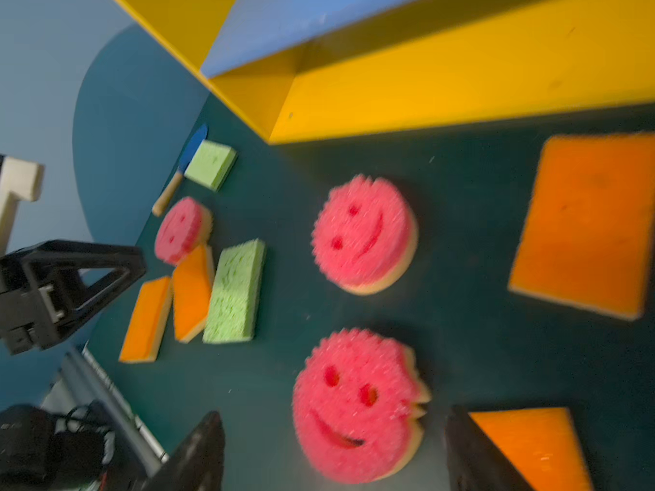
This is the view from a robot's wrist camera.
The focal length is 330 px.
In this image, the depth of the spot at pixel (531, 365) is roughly 8.8 inches.
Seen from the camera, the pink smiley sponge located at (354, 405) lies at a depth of 9.7 inches.
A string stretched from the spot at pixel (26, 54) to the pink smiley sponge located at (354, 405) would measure 30.3 inches.
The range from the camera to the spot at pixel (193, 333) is 17.3 inches.
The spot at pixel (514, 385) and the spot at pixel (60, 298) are 13.4 inches apart.
